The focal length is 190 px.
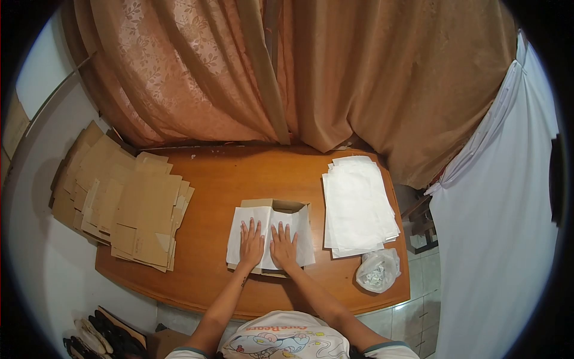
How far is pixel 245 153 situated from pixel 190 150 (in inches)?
12.30

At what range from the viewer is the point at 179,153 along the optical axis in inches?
34.50

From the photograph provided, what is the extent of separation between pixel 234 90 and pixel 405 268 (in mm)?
992

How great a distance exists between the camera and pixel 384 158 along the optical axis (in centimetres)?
88.9

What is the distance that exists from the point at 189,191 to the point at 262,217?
0.381 meters

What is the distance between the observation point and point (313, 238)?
0.697 meters

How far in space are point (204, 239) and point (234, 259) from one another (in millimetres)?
171

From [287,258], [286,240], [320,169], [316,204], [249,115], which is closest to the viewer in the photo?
[287,258]

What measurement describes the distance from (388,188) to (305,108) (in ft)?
1.793

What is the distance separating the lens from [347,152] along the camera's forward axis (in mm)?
927

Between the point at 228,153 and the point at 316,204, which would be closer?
the point at 316,204

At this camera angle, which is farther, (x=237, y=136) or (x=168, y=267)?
(x=237, y=136)

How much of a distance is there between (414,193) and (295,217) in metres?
1.620

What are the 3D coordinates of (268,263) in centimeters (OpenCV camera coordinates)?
(-4.5, 27.2, 55.8)

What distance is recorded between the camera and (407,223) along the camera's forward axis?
4.774 ft

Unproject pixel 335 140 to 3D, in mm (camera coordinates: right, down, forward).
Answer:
(252, -189, 839)

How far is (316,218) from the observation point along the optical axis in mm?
740

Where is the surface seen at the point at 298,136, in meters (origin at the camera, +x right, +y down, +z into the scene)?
(0.083, -0.222, 0.918)

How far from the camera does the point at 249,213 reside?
26.02 inches

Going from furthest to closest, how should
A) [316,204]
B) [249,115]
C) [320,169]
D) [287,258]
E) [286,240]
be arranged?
[320,169] → [316,204] → [249,115] → [286,240] → [287,258]

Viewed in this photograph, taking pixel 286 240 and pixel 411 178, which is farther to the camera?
pixel 411 178

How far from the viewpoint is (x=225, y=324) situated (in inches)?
13.25

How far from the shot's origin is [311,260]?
525 mm
